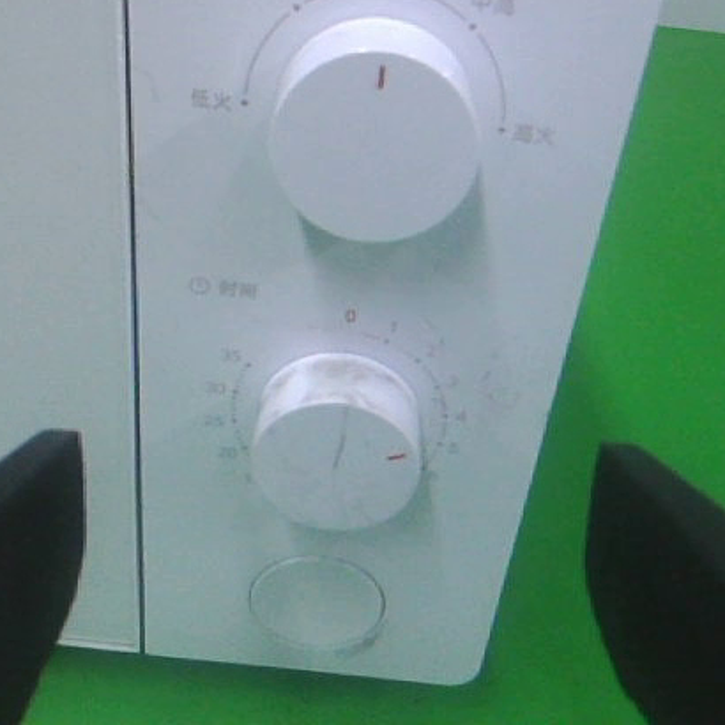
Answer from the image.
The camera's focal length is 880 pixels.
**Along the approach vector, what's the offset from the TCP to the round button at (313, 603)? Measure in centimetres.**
8.2 cm more.

